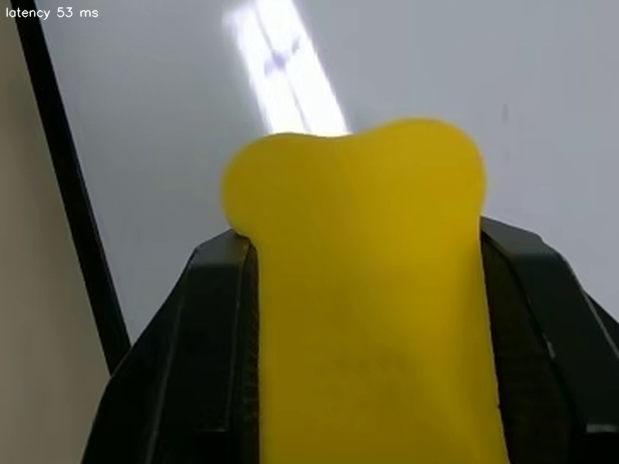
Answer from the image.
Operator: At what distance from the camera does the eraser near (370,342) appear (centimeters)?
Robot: 8.3 cm, roughly.
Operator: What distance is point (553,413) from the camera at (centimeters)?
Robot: Estimated at 6.7 cm.
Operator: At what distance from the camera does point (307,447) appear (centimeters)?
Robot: The camera is 7.9 cm from point (307,447).
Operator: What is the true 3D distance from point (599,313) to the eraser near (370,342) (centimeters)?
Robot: Roughly 2.6 cm.
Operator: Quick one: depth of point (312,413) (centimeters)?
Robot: The camera is 8.0 cm from point (312,413).
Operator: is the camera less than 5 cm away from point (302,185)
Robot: No.
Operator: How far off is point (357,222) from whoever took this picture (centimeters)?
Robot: 8.9 cm or so.
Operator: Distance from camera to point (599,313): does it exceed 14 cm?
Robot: No.
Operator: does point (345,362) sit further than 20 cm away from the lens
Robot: No.
